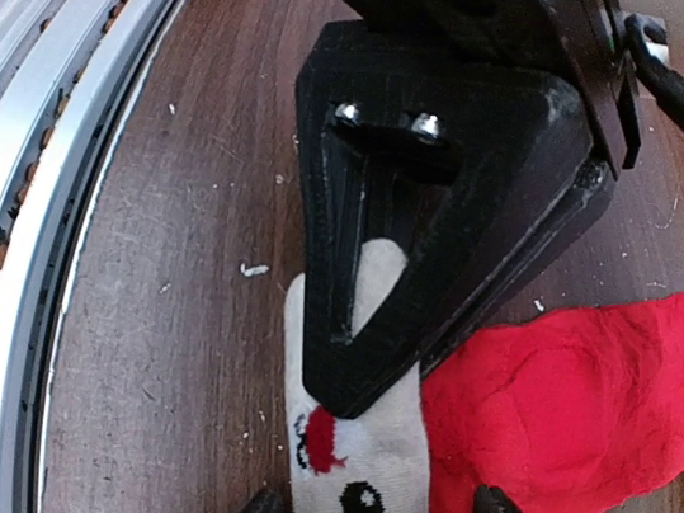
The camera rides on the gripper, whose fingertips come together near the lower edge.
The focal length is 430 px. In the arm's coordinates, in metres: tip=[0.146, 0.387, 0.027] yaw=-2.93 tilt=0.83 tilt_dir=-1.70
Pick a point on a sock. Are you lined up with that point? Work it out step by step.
Sock: pixel (576, 409)
Spot straight below the gripper: (379, 510)
Offset right in the picture ≈ 0.060 m
Offset up in the picture ≈ 0.022 m
Picture right, in the arm's axes = (cos(yaw), sin(yaw)) = (cos(-2.93), sin(-2.93)) = (-0.978, -0.210)
Picture up, in the arm's axes = (-sin(yaw), cos(yaw)) = (0.210, -0.978)
Move = offset right · picture right + offset up · picture up = 0.060 · (-0.978, -0.210) + 0.022 · (0.210, -0.978) = (-0.054, -0.034) m
Target = tip + move = (0.146, 0.387) + (-0.054, -0.034) = (0.092, 0.353) m
Distance to move = √((-0.054)² + (-0.034)²) = 0.064 m
Lined up (within 0.02 m)? 0.064 ≥ 0.02, so no
